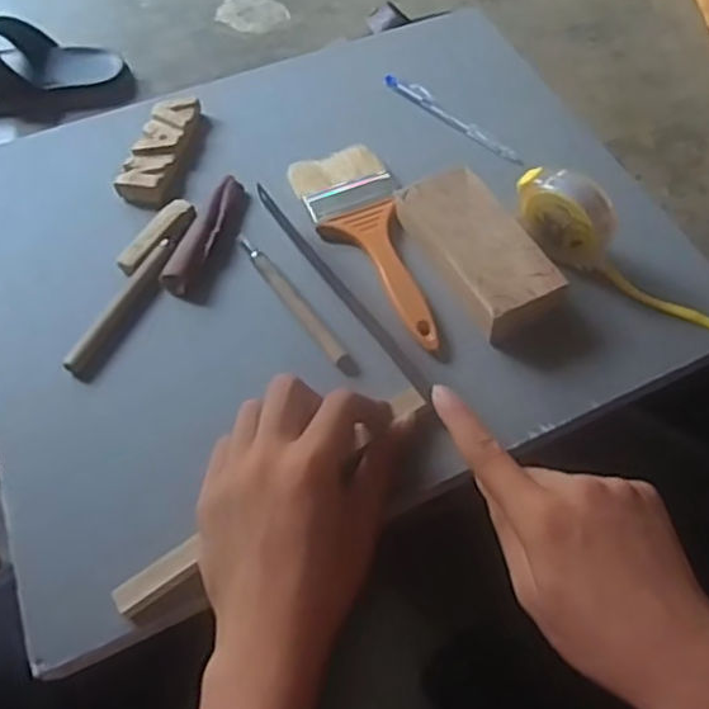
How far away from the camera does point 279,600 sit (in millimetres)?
396

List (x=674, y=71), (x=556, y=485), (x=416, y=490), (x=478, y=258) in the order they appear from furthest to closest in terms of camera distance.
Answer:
(x=674, y=71) → (x=478, y=258) → (x=416, y=490) → (x=556, y=485)

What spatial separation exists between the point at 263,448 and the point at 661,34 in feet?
3.13

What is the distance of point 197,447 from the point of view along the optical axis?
0.51 m

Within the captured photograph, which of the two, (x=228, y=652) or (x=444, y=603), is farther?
(x=444, y=603)

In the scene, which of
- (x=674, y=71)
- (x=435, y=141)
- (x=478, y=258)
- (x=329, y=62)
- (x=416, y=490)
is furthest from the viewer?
(x=674, y=71)

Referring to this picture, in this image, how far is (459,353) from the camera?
50.7 centimetres

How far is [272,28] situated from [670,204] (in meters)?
0.60

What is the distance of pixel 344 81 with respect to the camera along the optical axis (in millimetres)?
657

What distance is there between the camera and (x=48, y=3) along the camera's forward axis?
1146 millimetres

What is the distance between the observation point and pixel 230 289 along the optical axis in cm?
54.4

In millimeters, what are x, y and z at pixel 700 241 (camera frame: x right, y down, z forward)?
(400, -129, 865)

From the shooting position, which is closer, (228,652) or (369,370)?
(228,652)

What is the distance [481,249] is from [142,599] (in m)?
0.28

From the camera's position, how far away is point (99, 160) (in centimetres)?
61.8

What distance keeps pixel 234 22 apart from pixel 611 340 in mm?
819

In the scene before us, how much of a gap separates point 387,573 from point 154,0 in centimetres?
89.6

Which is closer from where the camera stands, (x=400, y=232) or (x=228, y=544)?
(x=228, y=544)

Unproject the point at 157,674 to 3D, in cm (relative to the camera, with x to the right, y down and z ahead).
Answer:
(-12.2, 20.0, 54.6)

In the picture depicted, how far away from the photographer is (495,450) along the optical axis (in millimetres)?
415

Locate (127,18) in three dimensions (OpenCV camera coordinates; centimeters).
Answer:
(-32.3, -48.0, 111.2)

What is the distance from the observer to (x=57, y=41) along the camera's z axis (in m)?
1.07

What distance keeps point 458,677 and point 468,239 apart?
33.7cm
